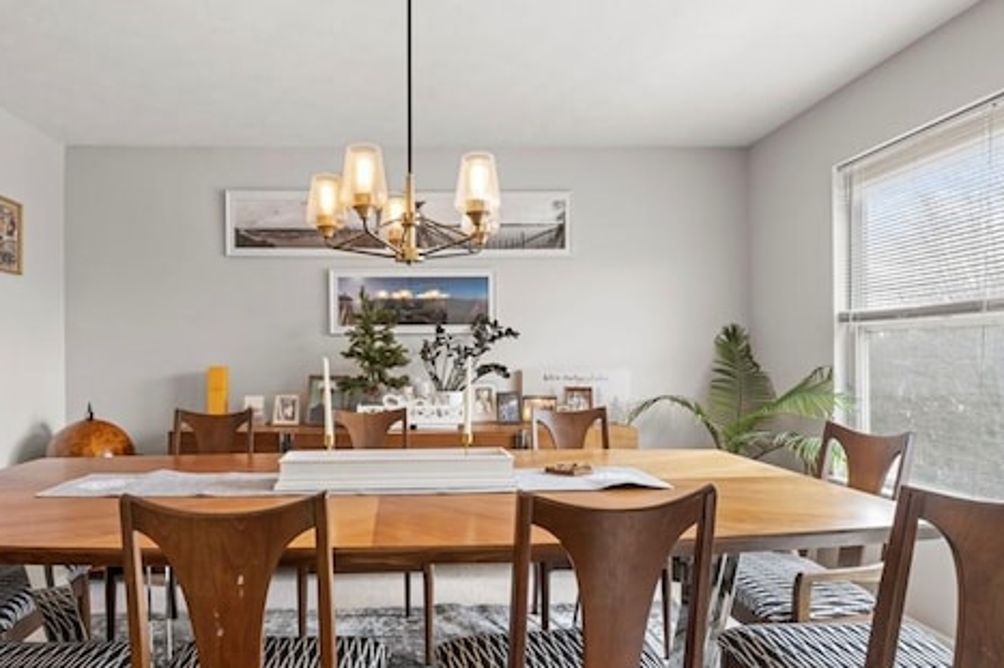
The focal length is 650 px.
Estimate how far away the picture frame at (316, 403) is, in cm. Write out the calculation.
Edges: (319, 373), (319, 425)
Real size: about 32.5 cm
Size in the image = 425 - 373 = 52 px
Depth = focal length * real size / size in the image = 650 * 32.5 / 52 = 406.2 cm
